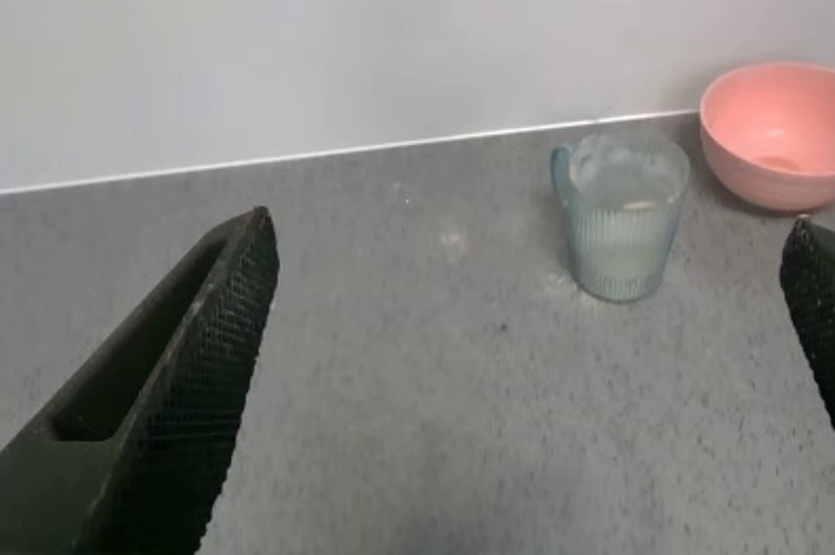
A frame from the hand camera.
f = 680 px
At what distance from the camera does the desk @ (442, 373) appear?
It's 19.6 inches away.

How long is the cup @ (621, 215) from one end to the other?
It's 4.9 inches long.

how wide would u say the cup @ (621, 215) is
roughly 3.0 inches

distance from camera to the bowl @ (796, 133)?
It's 23.1 inches away.

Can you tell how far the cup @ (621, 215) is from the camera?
Depth: 17.8 inches.

